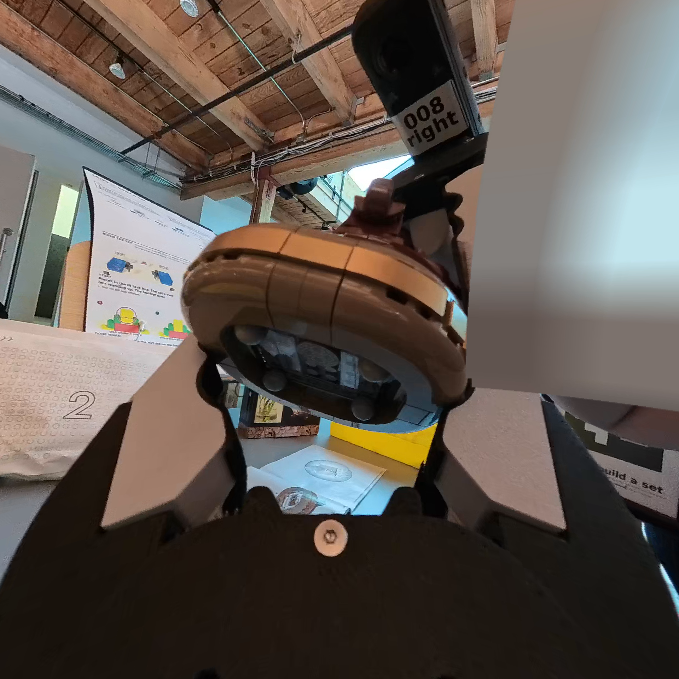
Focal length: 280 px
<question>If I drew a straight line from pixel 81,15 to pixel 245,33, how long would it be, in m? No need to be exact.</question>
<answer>Looks like 1.47 meters.</answer>
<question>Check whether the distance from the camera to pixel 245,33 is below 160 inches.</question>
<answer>Yes</answer>
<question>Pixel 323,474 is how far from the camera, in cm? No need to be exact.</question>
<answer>About 51 centimeters.</answer>
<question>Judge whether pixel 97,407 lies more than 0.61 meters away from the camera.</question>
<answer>No</answer>
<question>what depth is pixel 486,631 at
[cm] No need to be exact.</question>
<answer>Roughly 4 centimeters from the viewpoint.</answer>
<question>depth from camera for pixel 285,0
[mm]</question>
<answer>About 2005 millimeters.</answer>
